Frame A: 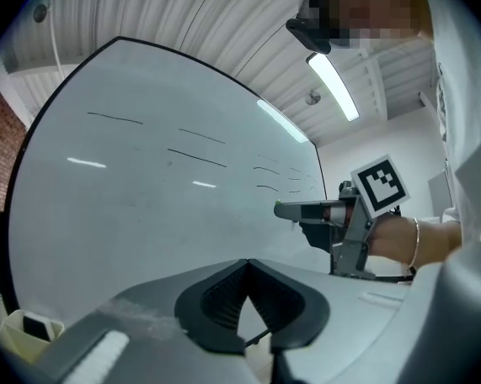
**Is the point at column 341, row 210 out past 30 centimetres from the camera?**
No.

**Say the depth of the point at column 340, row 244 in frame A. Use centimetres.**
15.0 centimetres.

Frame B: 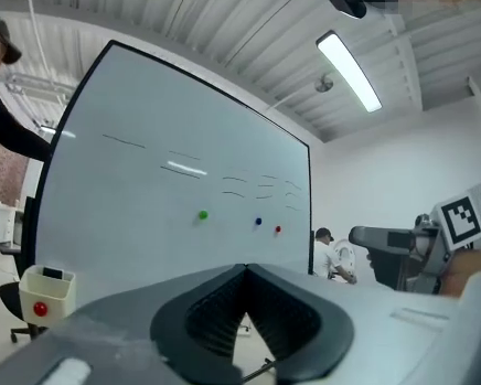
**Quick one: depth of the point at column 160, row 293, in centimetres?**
6.5 centimetres.

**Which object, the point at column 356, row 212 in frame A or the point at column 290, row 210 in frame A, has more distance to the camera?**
The point at column 290, row 210 in frame A.

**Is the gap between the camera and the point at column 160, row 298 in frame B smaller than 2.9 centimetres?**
No.

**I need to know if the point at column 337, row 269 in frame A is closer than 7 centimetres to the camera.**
No.

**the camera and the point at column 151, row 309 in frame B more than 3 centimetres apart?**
Yes.

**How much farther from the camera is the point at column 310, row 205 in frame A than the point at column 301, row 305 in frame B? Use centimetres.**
10.6 centimetres.

